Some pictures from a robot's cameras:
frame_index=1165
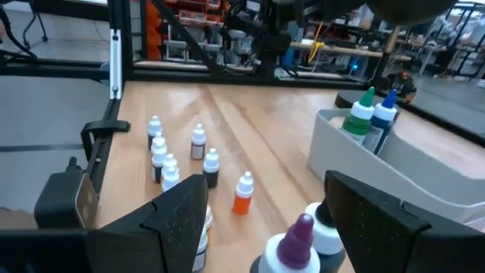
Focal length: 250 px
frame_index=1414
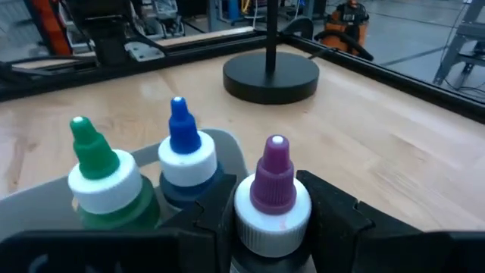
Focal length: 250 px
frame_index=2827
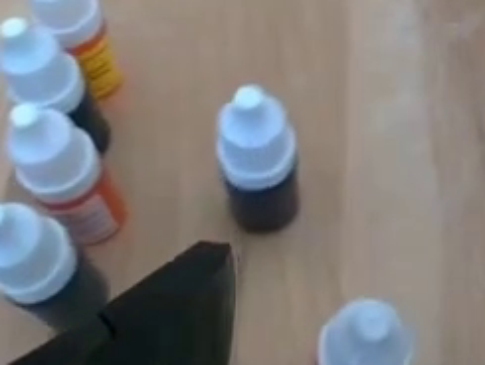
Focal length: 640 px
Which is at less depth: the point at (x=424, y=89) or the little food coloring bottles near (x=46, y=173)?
The little food coloring bottles near (x=46, y=173).
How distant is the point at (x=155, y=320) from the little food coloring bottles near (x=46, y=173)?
Approx. 7.8 cm.
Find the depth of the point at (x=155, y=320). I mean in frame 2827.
Approx. 7.5 cm.
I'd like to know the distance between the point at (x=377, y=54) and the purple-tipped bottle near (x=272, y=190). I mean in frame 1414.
Approx. 342.7 cm.
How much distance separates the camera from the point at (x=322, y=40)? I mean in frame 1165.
Approx. 257.1 cm.
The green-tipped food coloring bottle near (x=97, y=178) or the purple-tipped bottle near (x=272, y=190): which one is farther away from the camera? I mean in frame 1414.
The green-tipped food coloring bottle.
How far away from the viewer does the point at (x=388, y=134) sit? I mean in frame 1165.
Approx. 37.5 cm.
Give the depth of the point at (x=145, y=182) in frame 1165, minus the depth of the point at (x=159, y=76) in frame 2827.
8.2 cm.
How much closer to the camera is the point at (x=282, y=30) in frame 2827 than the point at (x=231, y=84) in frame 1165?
44.4 cm.
